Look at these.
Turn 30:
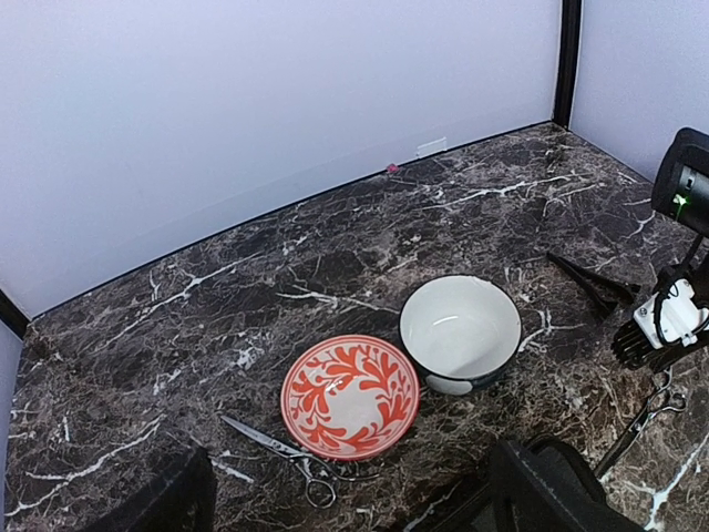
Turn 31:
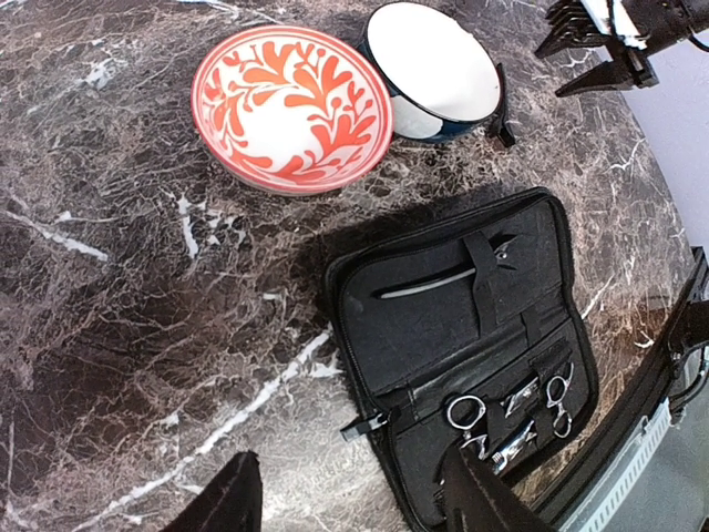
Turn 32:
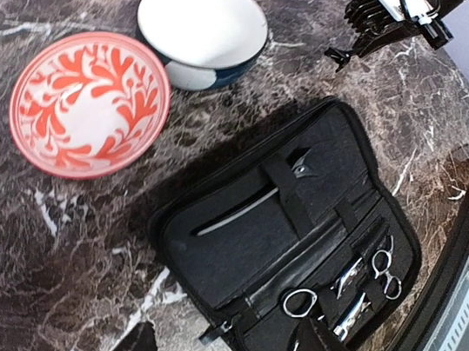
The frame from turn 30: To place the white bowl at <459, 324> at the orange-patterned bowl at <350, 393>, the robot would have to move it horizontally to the left in the image.
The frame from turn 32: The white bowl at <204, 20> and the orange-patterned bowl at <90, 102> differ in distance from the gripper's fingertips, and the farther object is the white bowl.
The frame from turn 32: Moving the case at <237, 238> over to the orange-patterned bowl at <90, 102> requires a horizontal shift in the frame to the left.
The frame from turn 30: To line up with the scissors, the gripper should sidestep right.
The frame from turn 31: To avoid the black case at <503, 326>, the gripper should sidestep left.
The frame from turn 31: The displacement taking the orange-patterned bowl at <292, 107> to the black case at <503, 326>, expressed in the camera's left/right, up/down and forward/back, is 0.15 meters to the right, 0.15 meters down and 0.03 meters forward.
